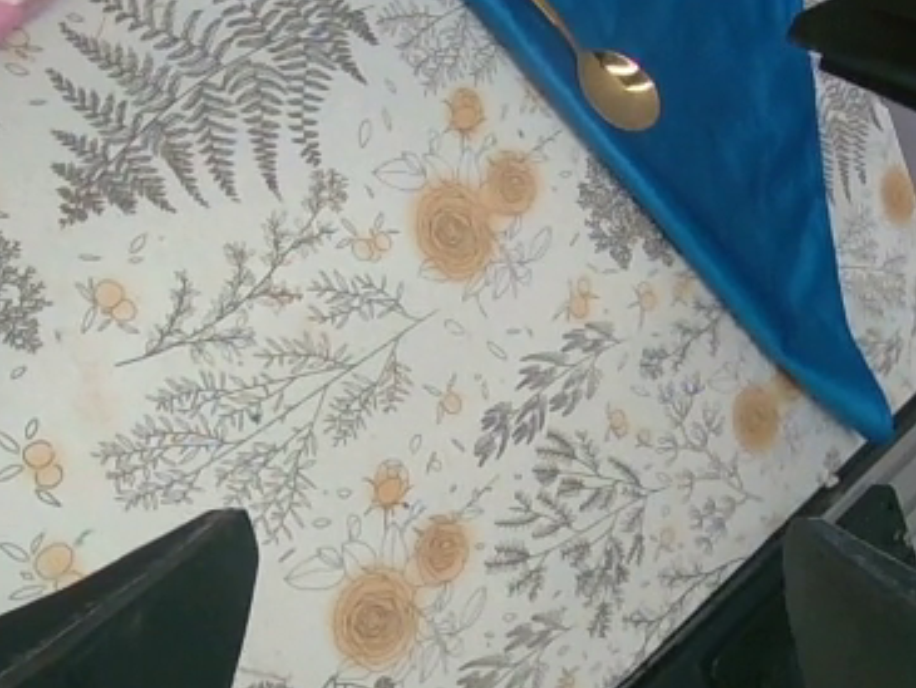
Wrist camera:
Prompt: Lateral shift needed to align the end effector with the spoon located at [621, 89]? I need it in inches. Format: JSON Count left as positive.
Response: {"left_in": -1.8}

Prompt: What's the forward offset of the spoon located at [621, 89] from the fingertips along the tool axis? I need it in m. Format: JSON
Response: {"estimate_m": 0.357}

